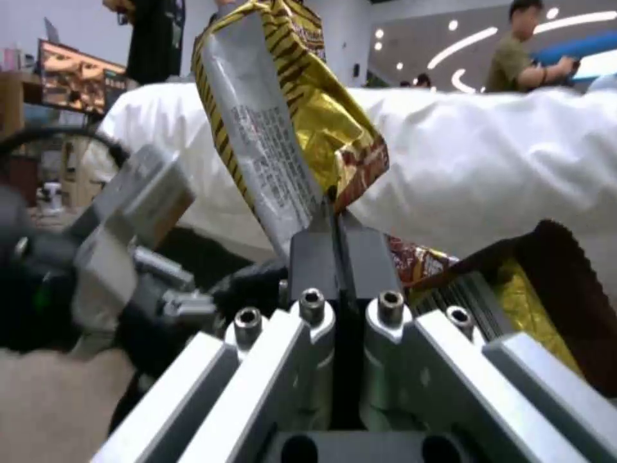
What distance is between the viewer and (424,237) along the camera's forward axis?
33.0 centimetres

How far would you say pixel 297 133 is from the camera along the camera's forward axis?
15.5 cm

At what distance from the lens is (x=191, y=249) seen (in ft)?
1.848

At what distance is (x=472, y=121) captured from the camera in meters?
0.328

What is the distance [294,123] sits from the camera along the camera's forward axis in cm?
15.5

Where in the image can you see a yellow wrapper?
(283, 116)

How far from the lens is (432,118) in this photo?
350 millimetres

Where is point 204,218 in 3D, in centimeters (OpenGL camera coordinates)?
(-17.1, 1.6, -50.8)

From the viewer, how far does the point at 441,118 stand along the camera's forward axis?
34.4 cm

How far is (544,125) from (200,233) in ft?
1.564

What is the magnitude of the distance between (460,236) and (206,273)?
1.373ft

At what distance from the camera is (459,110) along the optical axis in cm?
34.0

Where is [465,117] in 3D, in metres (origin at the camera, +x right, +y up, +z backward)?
(0.168, 0.092, -0.334)
